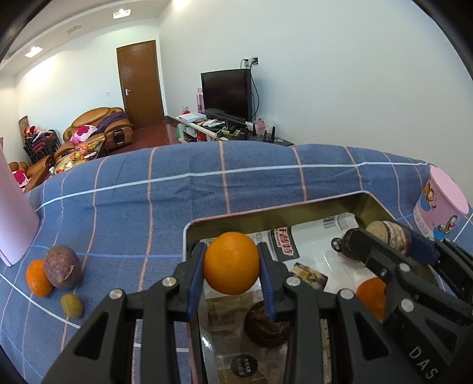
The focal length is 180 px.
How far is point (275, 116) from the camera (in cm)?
127.5
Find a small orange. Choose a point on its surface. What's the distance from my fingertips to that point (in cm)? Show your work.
Where the fingertips would meet: pixel (230, 249), depth ~ 13.1 cm
Small orange: pixel (232, 258), depth ~ 9.6 cm
Ahead = object depth - fingertip depth = 9.6 - 13.1 = -3.5 cm
Right of the fingertips ~ 0.1 cm
Down from the fingertips ~ -0.4 cm
Total distance = sqrt(ahead**2 + right**2 + down**2) = sqrt((-3.5)**2 + 0.1**2 + (-0.4)**2) = 3.5 cm
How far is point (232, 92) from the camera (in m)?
1.340
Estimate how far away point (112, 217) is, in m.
0.193
